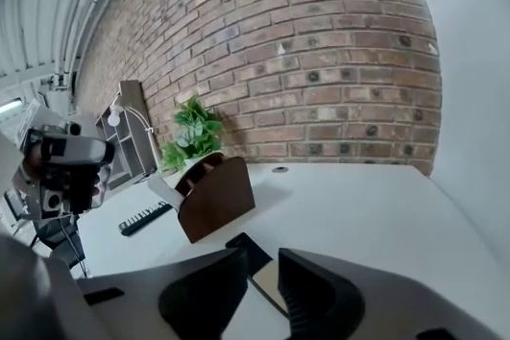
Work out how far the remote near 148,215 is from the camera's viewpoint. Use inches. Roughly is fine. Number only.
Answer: 12
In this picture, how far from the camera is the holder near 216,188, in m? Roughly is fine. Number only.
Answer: 0.25
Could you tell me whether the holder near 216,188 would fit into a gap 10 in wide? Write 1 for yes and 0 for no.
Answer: 1
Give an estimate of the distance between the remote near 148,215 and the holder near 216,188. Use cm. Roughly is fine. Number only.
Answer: 23
